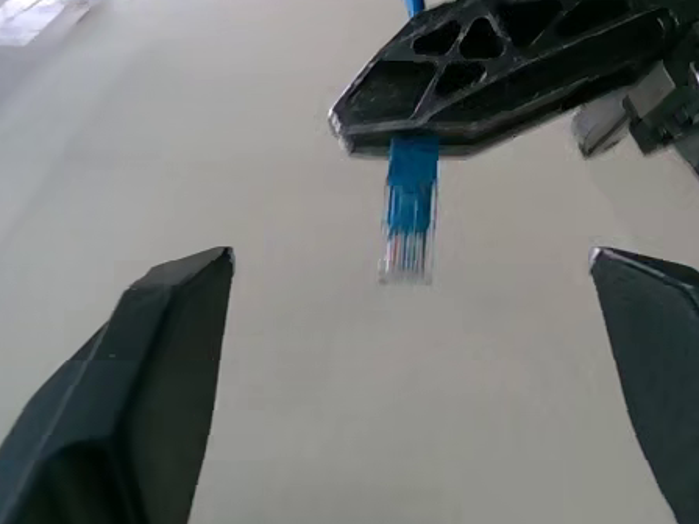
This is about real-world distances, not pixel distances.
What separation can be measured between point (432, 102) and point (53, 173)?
10.35 inches

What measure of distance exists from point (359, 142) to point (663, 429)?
0.223 ft

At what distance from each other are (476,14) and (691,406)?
0.08m

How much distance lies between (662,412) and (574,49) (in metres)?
0.07

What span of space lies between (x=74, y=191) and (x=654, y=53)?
0.27 meters

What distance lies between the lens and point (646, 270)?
87 millimetres

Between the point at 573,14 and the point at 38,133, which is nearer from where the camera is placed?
the point at 573,14

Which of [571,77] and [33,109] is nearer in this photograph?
[571,77]

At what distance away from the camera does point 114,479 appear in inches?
2.47

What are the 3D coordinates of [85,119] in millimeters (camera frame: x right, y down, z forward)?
(-154, -84, 358)

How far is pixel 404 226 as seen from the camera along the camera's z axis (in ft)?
0.38

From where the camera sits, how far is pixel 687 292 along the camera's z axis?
0.255ft

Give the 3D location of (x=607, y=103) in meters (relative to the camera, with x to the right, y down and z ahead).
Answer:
(0.056, -0.034, 0.130)

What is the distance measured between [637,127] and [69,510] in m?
0.12

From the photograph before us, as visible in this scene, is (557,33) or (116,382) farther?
(557,33)

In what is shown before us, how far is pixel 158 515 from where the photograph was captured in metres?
0.07

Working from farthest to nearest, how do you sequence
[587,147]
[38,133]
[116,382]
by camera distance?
[38,133]
[587,147]
[116,382]

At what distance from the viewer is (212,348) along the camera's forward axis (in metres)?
0.09

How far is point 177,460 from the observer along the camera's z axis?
74 mm

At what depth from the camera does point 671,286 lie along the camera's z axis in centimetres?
8.1

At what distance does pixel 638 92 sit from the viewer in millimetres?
122

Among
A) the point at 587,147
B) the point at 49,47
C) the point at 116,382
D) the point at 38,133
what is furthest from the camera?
the point at 49,47

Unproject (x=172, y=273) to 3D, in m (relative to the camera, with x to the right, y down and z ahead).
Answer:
(-0.024, 0.002, 0.084)
